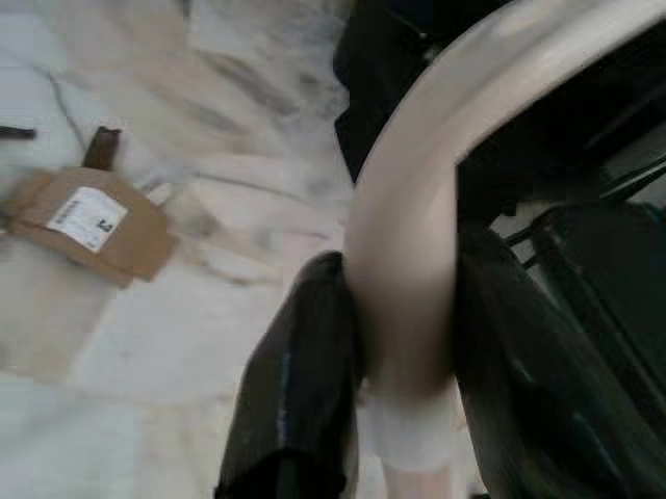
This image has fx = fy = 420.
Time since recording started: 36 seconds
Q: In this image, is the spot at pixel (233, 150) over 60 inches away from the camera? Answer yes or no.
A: no
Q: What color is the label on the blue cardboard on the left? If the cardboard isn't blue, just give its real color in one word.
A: Brown
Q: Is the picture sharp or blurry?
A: Blurry, especially up close
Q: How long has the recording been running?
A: The recording has been running for 36 seconds.
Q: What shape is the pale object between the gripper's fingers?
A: Long and curved, like a hook
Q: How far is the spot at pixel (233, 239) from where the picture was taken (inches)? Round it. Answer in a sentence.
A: The distance from the camera to the spot at pixel (233, 239) is 33 inches.
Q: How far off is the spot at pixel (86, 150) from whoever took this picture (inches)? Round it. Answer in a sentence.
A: The camera depth at the spot at pixel (86, 150) is 32 inches.
